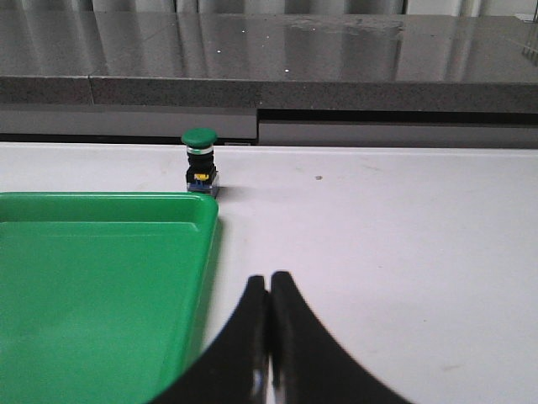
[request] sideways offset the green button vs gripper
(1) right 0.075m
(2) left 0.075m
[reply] (2) left 0.075m
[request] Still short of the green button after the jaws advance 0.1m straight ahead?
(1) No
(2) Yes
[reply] (2) Yes
